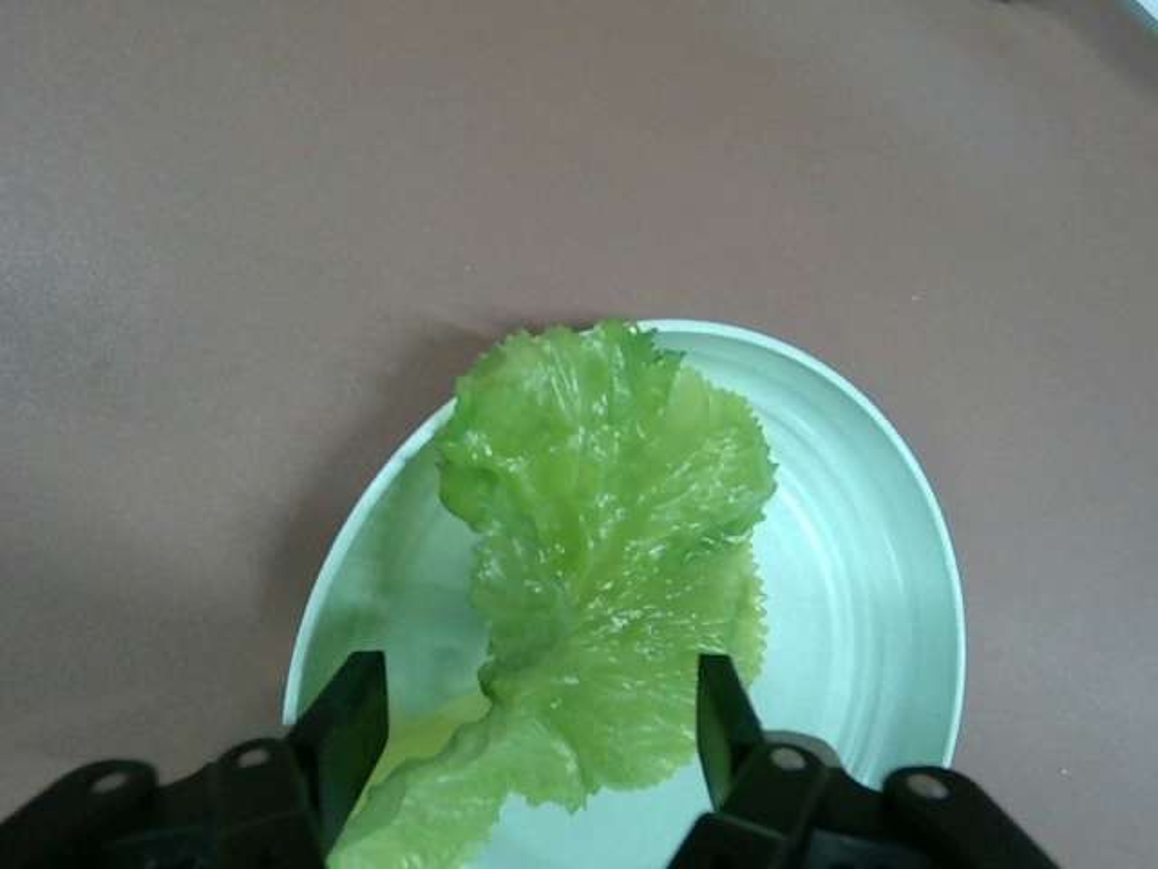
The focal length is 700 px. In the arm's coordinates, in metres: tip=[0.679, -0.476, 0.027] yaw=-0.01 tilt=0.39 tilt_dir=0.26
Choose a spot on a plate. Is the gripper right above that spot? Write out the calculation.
Plate: pixel (862, 674)
Going straight down, the gripper lands at: (540, 707)
Offset right in the image ≈ 0.116 m
Offset up in the image ≈ -0.015 m (as if seen from straight overhead; perspective puts the point's pixel above the landing spot)
Image right, in the arm's axes = (cos(yaw), sin(yaw)) = (cos(-0.01), sin(-0.01)) = (1.000, -0.010)
Image up, in the arm's axes = (-sin(yaw), cos(yaw)) = (0.010, 1.000)
Move = offset right × image right + offset up × image up = 0.116 × (1.000, -0.010) + (-0.015) × (0.010, 1.000) = (0.116, -0.016) m
Goal = tip + move = (0.679, -0.476) + (0.116, -0.016) = (0.795, -0.492) m
Length of the move = √(0.116² + (-0.016)²) = 0.117 m
Lined up (within 0.02 m)? 0.117 ≥ 0.02, so no
